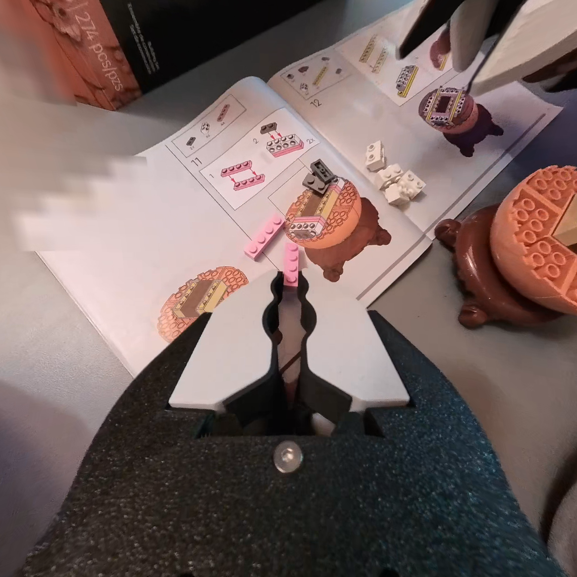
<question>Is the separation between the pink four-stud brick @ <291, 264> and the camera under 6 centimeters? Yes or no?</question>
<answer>No.</answer>
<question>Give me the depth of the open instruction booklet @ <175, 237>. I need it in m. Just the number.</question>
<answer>0.151</answer>
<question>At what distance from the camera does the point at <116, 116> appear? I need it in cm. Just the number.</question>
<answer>16.9</answer>
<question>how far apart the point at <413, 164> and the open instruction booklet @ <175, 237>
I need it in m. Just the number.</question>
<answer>0.183</answer>
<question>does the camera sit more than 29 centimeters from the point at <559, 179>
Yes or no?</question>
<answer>No.</answer>
